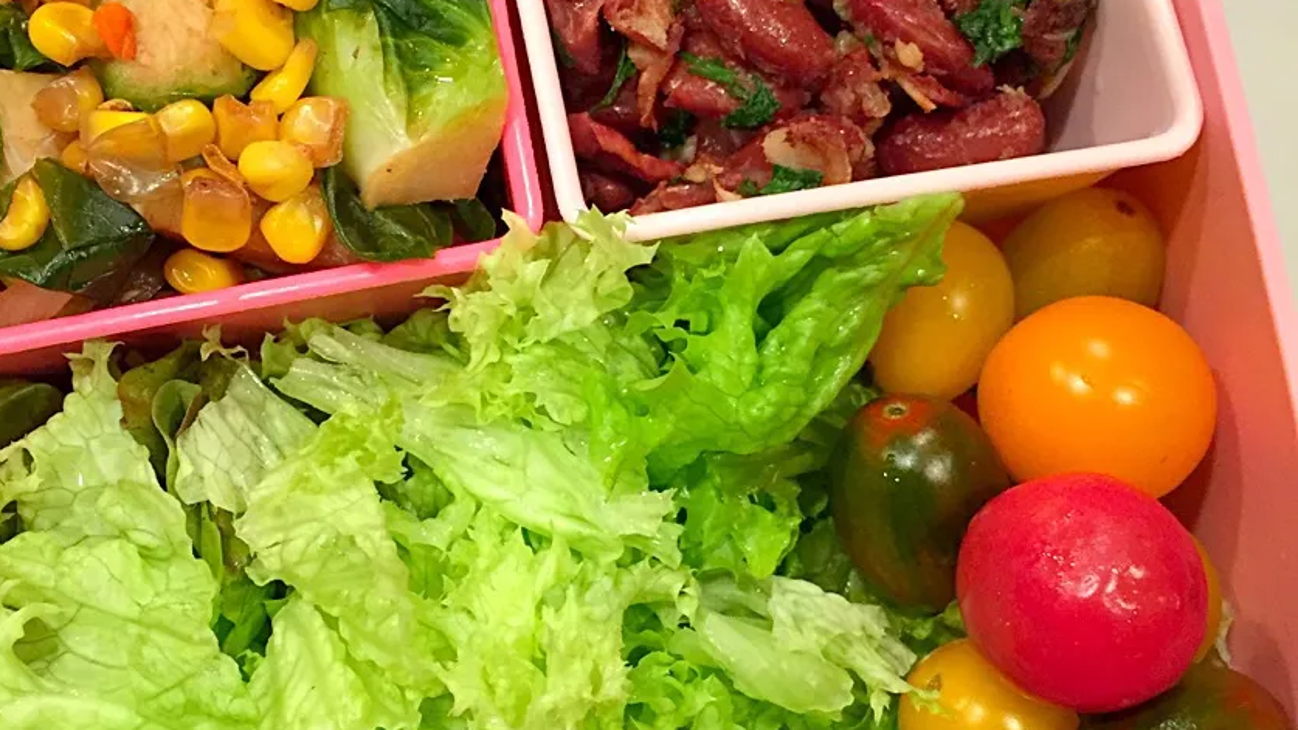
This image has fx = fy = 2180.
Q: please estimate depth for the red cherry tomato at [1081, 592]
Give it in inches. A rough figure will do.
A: Around 10 inches.
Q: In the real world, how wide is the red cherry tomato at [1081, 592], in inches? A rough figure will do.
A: Around 1 inch, I'd say.
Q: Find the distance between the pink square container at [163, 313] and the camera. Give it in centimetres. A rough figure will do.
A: The camera is 25 centimetres from the pink square container at [163, 313].
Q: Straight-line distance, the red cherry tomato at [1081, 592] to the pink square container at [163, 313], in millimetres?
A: 109 millimetres
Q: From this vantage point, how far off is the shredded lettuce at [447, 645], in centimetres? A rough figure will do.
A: Its depth is about 25 centimetres.
